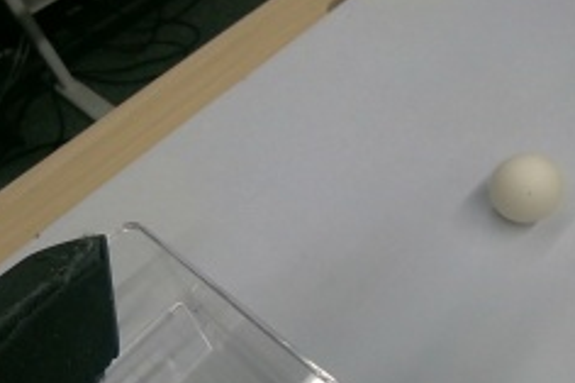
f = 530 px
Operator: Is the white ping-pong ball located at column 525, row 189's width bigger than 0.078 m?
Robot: no
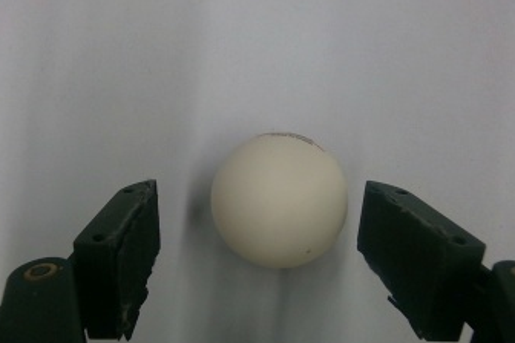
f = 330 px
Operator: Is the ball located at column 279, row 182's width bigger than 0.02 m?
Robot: yes
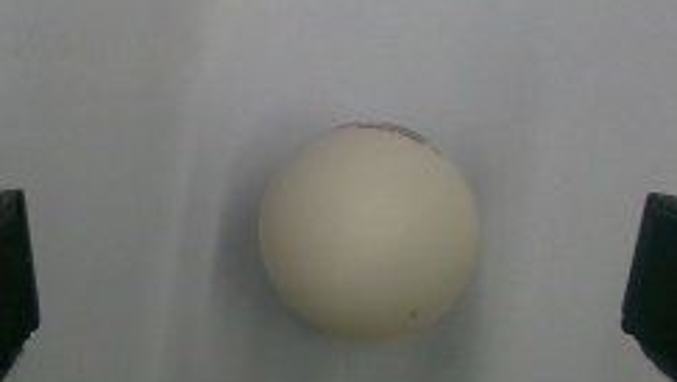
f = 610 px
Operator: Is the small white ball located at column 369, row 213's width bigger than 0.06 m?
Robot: no
